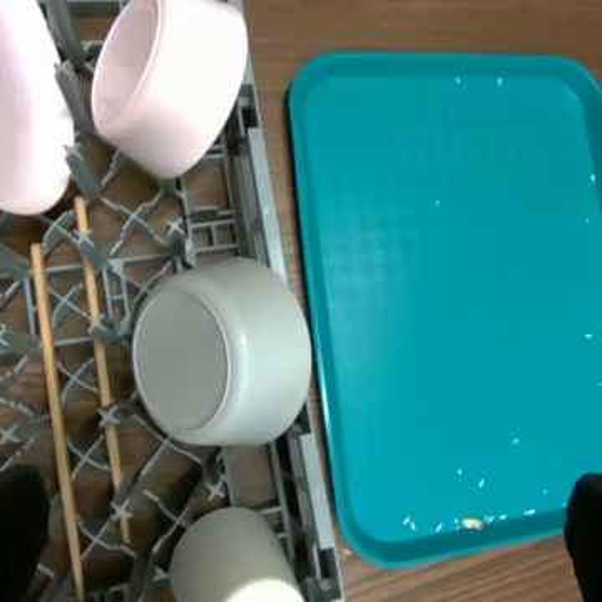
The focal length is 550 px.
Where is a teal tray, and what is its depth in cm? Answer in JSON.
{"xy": [459, 286], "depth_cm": 45.6}
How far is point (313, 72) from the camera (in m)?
0.446
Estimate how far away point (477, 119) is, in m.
0.483
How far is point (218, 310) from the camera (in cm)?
29.2
